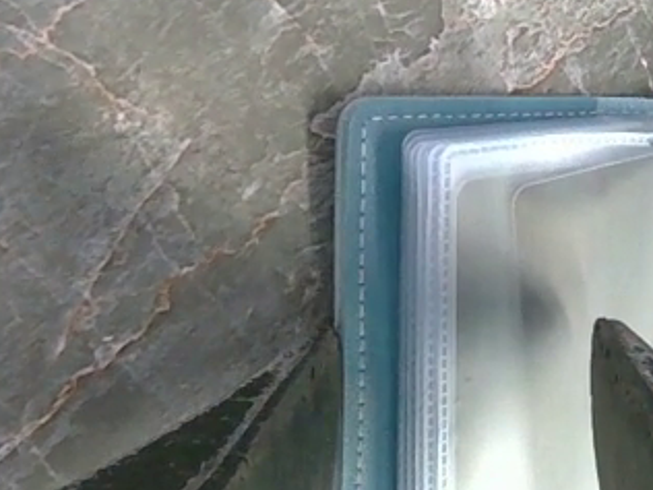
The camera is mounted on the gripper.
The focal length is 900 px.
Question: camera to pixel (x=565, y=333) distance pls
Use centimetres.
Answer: 15.5

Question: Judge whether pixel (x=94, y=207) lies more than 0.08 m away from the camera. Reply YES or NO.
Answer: YES.

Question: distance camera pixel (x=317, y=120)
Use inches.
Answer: 5.8

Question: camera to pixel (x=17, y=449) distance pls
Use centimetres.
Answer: 13.6

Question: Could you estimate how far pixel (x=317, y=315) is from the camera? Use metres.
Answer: 0.153

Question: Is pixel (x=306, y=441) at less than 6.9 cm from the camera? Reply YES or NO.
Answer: NO.

